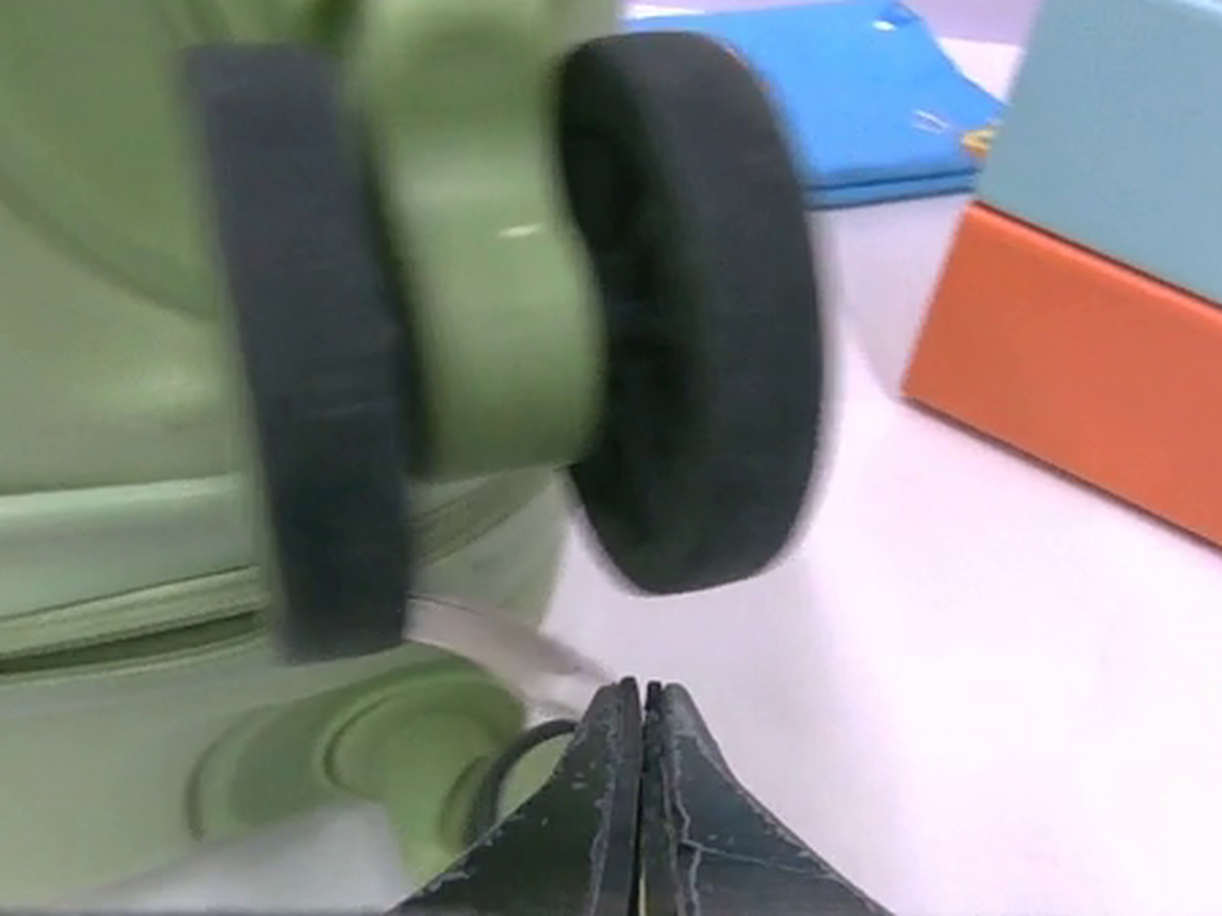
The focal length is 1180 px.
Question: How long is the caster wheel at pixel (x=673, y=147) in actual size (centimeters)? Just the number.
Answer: 4.8

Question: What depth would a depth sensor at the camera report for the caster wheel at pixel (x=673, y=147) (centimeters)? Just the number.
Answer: 9.4

